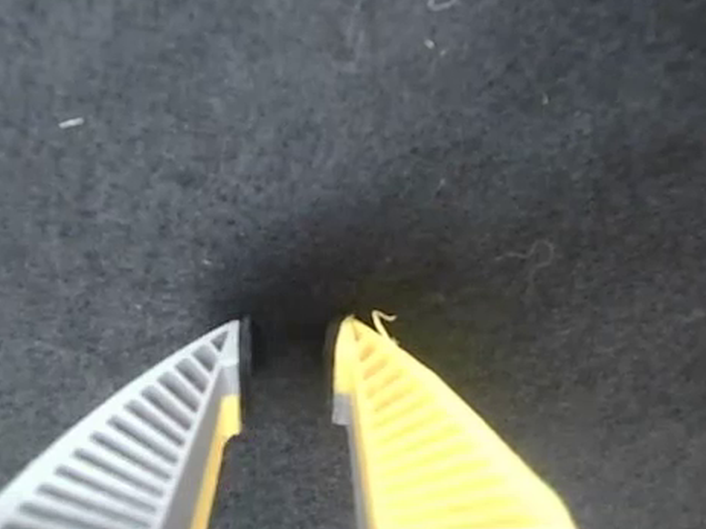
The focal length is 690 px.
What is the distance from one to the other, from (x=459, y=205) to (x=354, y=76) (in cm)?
2.7

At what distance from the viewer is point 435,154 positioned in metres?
0.11

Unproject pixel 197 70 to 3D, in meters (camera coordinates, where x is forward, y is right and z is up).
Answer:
(0.097, -0.022, 0.028)

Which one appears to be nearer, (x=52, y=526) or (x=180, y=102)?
(x=52, y=526)

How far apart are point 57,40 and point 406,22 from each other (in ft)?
0.16

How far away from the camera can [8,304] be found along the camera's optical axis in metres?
0.11

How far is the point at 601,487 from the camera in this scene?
14.4 cm

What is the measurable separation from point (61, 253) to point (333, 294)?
4.5 cm

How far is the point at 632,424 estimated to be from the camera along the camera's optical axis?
137mm

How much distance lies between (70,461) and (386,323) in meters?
0.06

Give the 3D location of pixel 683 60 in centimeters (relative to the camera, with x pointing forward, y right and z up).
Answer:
(10.3, 4.7, 2.9)

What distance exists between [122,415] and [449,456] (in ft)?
0.14

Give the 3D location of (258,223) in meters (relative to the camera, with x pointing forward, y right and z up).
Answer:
(0.109, -0.015, 0.007)

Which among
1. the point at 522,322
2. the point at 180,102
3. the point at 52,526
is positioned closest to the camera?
the point at 52,526

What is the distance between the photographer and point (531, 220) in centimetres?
11.4

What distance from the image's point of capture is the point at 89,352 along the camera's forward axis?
11.8cm

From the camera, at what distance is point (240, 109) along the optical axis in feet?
0.33

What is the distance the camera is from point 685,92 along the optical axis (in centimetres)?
10.6

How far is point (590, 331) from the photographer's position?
0.410 ft

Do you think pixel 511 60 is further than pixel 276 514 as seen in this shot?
No

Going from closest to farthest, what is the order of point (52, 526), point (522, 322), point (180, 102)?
point (52, 526) < point (180, 102) < point (522, 322)

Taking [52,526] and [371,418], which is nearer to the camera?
[52,526]
